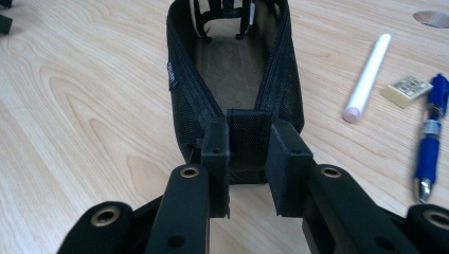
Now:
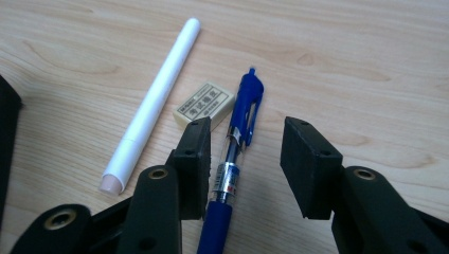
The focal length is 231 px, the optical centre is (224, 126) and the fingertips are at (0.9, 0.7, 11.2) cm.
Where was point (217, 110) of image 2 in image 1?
[421, 91]
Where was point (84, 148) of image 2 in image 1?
[320, 94]
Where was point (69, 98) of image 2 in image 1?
[301, 65]
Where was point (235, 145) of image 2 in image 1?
[437, 114]
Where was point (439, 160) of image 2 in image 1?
out of view
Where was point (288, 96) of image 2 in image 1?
out of view
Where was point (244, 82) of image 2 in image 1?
[435, 80]
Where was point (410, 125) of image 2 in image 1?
out of view
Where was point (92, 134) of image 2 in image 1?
[323, 88]
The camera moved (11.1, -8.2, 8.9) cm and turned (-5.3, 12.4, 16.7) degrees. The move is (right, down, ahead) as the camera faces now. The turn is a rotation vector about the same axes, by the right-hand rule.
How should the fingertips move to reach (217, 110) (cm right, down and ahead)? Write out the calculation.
In image 1: (421, 91)
Lens distortion: small
With the camera's turn undone = (421, 91) rotated by (5.3, -12.4, -16.7) degrees = (333, 32)
Disparity in x = 333 - 217 = 116 px
Pixels from centre = 333 - 224 = 109 px
Depth = (focal length * move right - pixels from centre * move ahead) / disparity = (231 * 11.1 - 109 * 8.9) / 116 = (2564.1 - 970.1) / 116 = 1594 / 116 = 13.7 cm
Right of the camera = (x - centre x) * depth / focal length = (217 - 224) * 13.7 / 231 = -0.4 cm
Down from the camera = (y - centre y) * depth / focal length = (110 - 126) * 13.7 / 231 = -0.9 cm
Offset = (right, down, depth) - fingertips = (-0.4, -0.9, 13.7) - (0.9, 0.7, 11.2) = (-1.3, -1.6, 2.5) cm
Between the fingers? no
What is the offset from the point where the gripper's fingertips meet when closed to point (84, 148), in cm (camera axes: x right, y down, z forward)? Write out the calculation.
In image 1: (320, 94)
Lens distortion: small
With the camera's turn undone = (320, 94) rotated by (5.3, -12.4, -16.7) degrees = (252, 56)
Disparity in x = 252 - 84 = 168 px
Pixels from centre = 252 - 224 = 28 px
Depth = (focal length * move right - pixels from centre * move ahead) / disparity = (231 * 11.1 - 28 * 8.9) / 168 = (2564.1 - 249.2) / 168 = 2314.9 / 168 = 13.8 cm
Right of the camera = (x - centre x) * depth / focal length = (84 - 224) * 13.8 / 231 = -8.4 cm
Down from the camera = (y - centre y) * depth / focal length = (148 - 126) * 13.8 / 231 = 1.3 cm
Offset = (right, down, depth) - fingertips = (-8.4, 1.3, 13.8) - (0.9, 0.7, 11.2) = (-9.3, 0.6, 2.6) cm
Between the fingers? no
